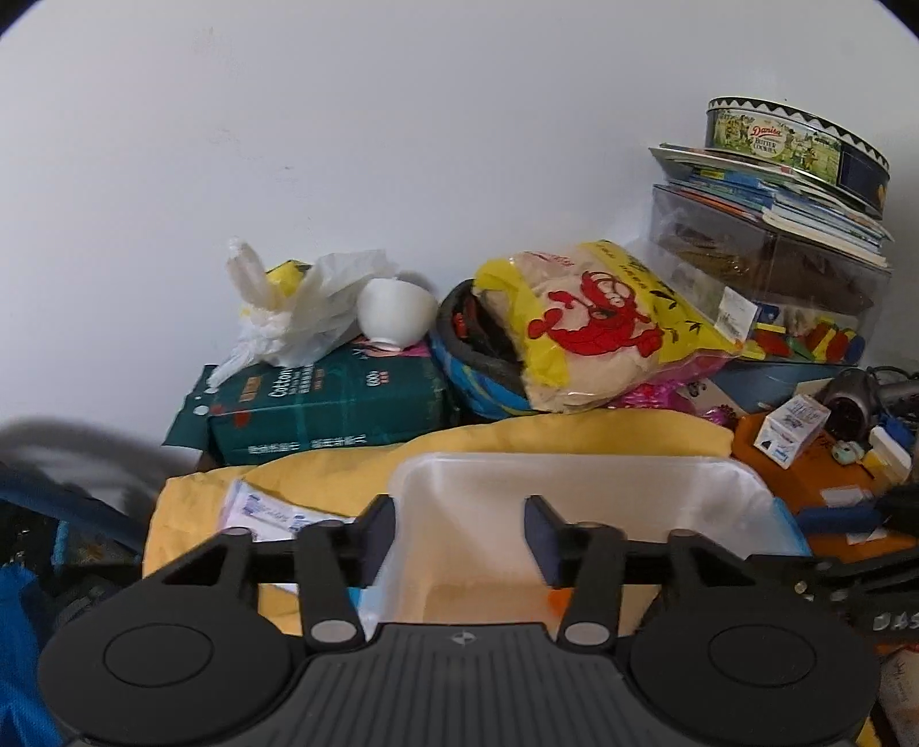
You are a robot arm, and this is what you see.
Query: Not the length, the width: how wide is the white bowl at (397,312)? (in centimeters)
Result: 9 centimeters
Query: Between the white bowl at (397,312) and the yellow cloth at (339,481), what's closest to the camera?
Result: the yellow cloth
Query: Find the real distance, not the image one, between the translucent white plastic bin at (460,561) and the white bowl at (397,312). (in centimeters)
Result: 28 centimeters
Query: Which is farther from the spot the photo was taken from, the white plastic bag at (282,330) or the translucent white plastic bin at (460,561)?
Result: the white plastic bag
